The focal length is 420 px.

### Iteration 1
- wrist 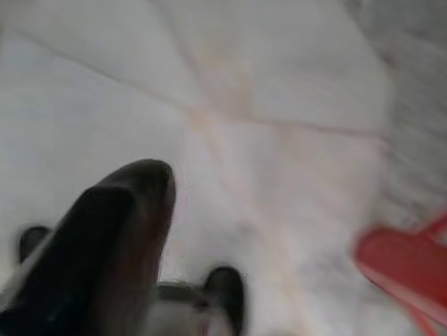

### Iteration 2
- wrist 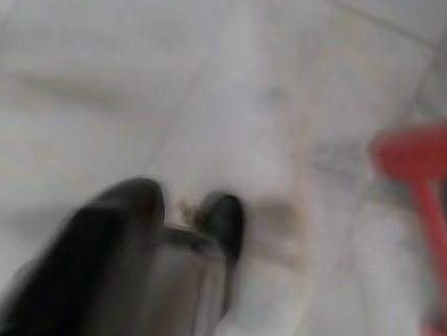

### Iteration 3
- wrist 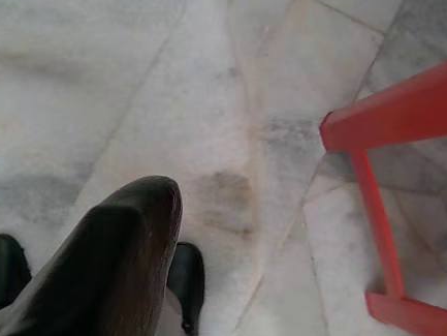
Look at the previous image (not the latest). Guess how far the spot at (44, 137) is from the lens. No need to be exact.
68 centimetres.
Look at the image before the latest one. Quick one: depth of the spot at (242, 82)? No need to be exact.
64 centimetres.
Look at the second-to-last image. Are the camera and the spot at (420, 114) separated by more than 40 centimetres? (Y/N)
Y.
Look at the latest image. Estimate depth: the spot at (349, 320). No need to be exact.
65 centimetres.
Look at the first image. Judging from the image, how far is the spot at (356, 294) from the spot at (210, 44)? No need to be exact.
45 centimetres.
